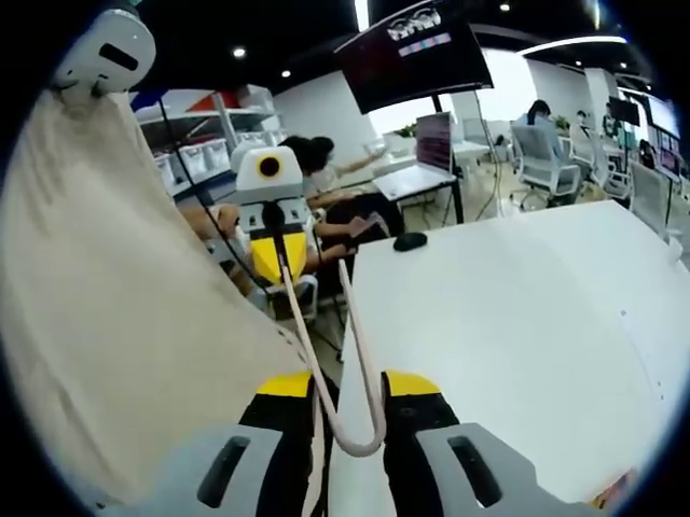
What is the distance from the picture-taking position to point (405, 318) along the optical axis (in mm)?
430

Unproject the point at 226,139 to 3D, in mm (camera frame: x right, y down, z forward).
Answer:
(-1109, -1171, 1645)

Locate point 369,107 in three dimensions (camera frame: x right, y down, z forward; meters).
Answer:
(0.092, -0.695, 0.815)

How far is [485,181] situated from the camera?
278.6cm

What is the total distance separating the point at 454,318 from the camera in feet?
1.27

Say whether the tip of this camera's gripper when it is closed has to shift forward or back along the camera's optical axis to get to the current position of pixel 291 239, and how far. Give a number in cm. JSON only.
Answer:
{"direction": "forward", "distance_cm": 7.1}

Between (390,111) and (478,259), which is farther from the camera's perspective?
(390,111)

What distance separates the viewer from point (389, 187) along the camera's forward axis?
32.64 inches

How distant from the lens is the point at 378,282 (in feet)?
1.80

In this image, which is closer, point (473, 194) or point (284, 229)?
point (284, 229)

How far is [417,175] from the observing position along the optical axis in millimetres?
857

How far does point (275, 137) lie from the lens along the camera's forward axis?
2.47 metres

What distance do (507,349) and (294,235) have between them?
1.179 feet

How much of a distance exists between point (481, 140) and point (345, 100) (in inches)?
106.24

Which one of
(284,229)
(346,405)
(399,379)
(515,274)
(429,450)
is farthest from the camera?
(515,274)

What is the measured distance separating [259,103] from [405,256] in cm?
323.3

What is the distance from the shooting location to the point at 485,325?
1.132 feet

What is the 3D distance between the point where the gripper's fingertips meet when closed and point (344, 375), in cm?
27.1

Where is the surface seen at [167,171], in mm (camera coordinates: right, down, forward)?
(-1281, -678, 1143)

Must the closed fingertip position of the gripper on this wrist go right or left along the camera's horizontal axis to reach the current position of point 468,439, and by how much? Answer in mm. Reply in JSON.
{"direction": "right", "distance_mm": 25}

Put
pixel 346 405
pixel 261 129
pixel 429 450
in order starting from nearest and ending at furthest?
pixel 429 450, pixel 346 405, pixel 261 129

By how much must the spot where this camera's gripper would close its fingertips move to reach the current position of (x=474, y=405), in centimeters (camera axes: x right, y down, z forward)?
(16.7, 14.0, 11.5)

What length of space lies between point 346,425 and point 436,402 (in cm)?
28.4

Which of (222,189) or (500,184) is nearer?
(222,189)

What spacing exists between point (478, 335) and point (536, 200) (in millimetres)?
2873

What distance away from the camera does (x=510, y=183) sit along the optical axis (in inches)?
100.43

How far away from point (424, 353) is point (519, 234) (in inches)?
18.07
